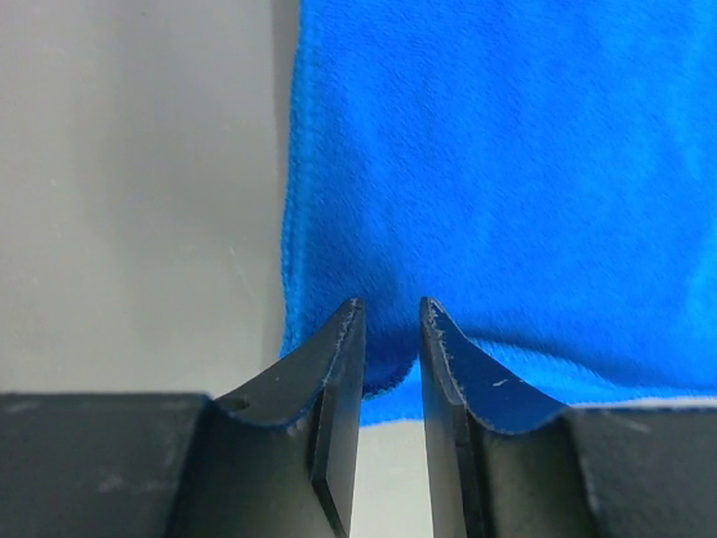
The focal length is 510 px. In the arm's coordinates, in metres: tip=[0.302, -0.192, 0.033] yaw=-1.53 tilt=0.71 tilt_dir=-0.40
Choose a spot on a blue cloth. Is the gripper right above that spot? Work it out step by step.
Blue cloth: pixel (542, 123)
Spot straight below the gripper: (375, 295)
Error right in the picture ≈ 0.057 m
Error up in the picture ≈ 0.053 m
Picture right, in the arm's axes = (cos(yaw), sin(yaw)) = (cos(-1.53), sin(-1.53)) = (0.041, -0.999)
Picture up, in the arm's axes = (-sin(yaw), cos(yaw)) = (0.999, 0.041)
Move = error right * picture right + error up * picture up = 0.057 * (0.041, -0.999) + 0.053 * (0.999, 0.041) = (0.055, -0.055) m
New position = tip + move = (0.302, -0.192) + (0.055, -0.055) = (0.357, -0.247) m
Length of the move = sqrt(0.055^2 + (-0.055)^2) = 0.078 m
Lined up (within 0.02 m)? 0.078 >= 0.02, so no
